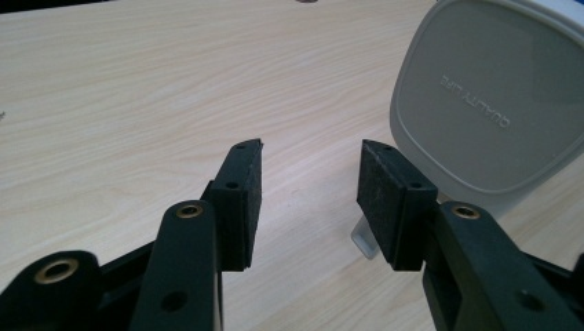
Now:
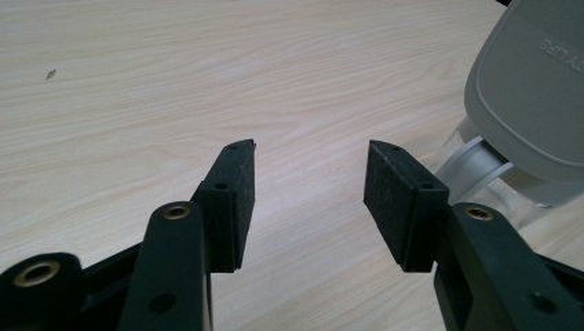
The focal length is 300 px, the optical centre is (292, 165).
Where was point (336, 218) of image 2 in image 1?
[291, 244]
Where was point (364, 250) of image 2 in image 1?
[318, 274]
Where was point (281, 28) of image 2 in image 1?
[239, 51]
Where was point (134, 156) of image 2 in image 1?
[86, 197]
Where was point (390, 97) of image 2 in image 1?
[347, 113]
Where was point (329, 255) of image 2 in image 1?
[283, 283]
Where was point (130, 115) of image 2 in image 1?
[82, 154]
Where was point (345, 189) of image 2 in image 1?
[300, 213]
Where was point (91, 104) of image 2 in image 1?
[42, 146]
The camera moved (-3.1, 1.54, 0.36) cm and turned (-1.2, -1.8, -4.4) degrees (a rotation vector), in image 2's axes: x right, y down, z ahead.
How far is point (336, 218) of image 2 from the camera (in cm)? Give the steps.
Same point in image 1: (291, 244)
Lens distortion: small
Without the rotation = (291, 244) rotated by (1.2, 1.8, 4.4) degrees = (295, 237)
Parallax in x = 295 - 336 = -41 px
Pixels from centre = 295 - 292 = 3 px
Depth = (focal length * move right - pixels from centre * move ahead) / parallax = (300 * (-3.1) - 3 * 0.36) / (-41) = (-930 - 1.08) / (-41) = -931.08 / (-41) = 22.7 cm
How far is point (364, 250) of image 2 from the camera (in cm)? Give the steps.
Same point in image 1: (318, 274)
Lens distortion: small
Without the rotation = (318, 274) rotated by (1.2, 1.8, 4.4) degrees = (319, 269)
Parallax in x = 319 - 364 = -45 px
Pixels from centre = 319 - 292 = 27 px
Depth = (focal length * move right - pixels from centre * move ahead) / parallax = (300 * (-3.1) - 27 * 0.36) / (-45) = (-930 - 9.72) / (-45) = -939.72 / (-45) = 20.9 cm
